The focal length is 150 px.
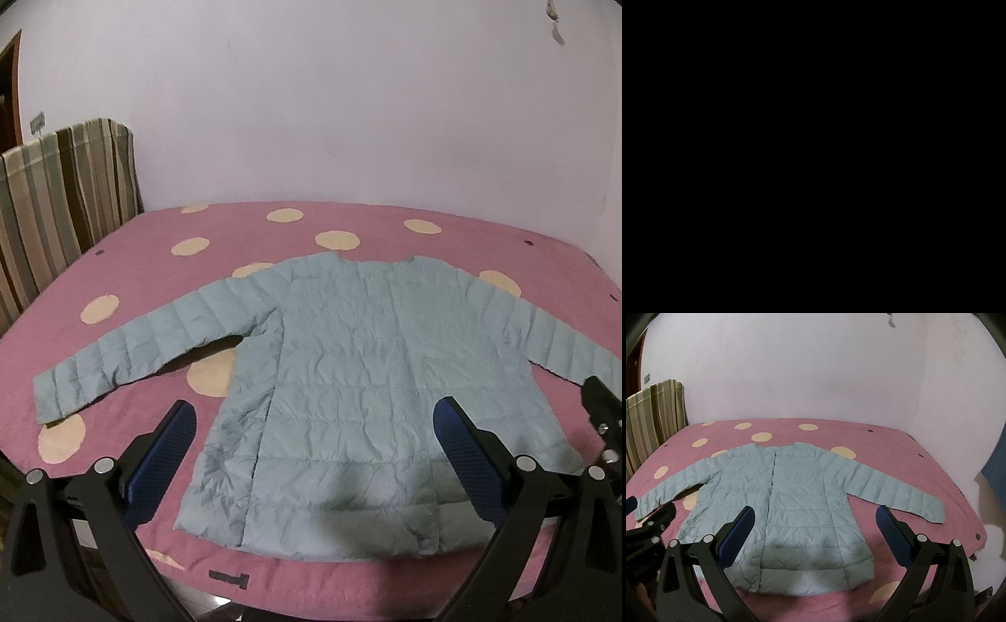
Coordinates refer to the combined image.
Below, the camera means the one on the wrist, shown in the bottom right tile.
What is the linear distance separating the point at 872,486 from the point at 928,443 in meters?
0.69

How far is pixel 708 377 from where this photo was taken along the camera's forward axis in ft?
2.31

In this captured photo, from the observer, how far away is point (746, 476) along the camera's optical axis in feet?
1.47

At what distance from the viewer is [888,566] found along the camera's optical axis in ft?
0.84

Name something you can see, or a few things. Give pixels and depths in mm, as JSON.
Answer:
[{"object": "pink bedspread", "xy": [899, 446], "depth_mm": 775}, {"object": "pale blue quilted jacket", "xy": [788, 503], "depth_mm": 381}]

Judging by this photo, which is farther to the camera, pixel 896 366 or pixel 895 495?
pixel 896 366

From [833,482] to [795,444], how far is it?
260 mm

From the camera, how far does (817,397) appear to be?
0.86m

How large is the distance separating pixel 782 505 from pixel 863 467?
338 mm

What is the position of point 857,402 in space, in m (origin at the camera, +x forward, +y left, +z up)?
(0.871, -0.277, 0.442)

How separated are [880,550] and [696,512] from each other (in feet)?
1.63

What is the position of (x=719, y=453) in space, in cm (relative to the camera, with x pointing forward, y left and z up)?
(56.4, 43.7, 6.7)

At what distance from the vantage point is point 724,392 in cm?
79.8

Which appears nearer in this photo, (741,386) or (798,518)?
(798,518)

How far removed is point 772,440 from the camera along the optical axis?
2.226 feet

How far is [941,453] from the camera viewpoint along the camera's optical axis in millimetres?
661

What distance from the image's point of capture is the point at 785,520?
337mm

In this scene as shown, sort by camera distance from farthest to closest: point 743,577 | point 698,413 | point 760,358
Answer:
point 698,413, point 760,358, point 743,577
